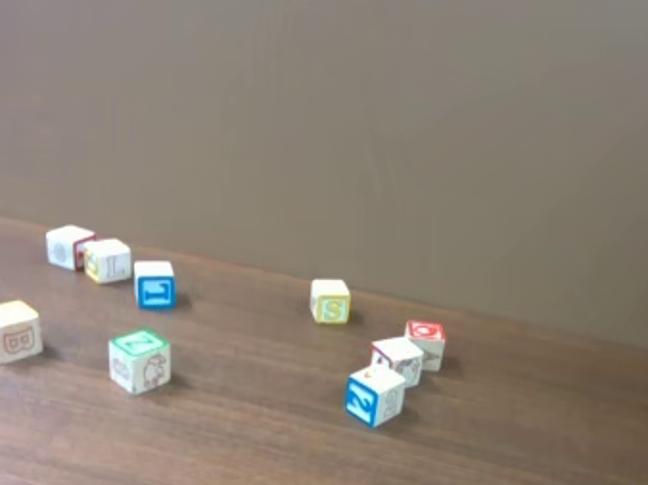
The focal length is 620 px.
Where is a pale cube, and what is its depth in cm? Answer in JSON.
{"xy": [10, 332], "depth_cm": 42.7}
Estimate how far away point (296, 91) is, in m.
0.578
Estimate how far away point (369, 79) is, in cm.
56.5
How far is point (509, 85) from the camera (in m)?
0.553
